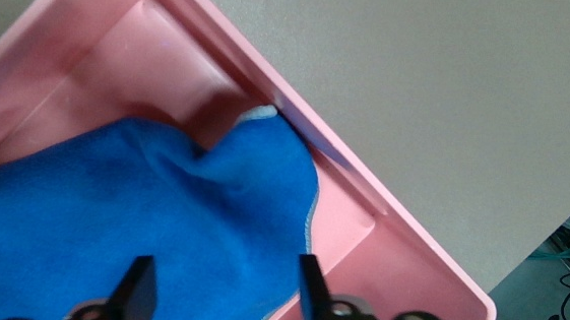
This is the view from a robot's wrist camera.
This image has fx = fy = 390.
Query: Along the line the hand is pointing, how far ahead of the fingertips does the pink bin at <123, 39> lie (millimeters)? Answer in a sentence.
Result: To be level with the pink bin at <123, 39>, the gripper must still advance 74 millimeters.
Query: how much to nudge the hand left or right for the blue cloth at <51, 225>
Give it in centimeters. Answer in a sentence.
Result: In the left-right direction, the blue cloth at <51, 225> is displaced from the claw by 10.9 centimeters left.
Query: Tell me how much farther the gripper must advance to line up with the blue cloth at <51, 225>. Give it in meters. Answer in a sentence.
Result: The along-axis distance from the fingertips to the blue cloth at <51, 225> works out to 0.070 meters.
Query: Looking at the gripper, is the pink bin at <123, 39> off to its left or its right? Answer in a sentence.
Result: Horizontally, the pink bin at <123, 39> is offset from the gripper to the left.
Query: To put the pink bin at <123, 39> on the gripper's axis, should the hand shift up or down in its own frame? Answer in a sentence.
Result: In the gripper's own frame, the vertical direction toward the pink bin at <123, 39> is up.
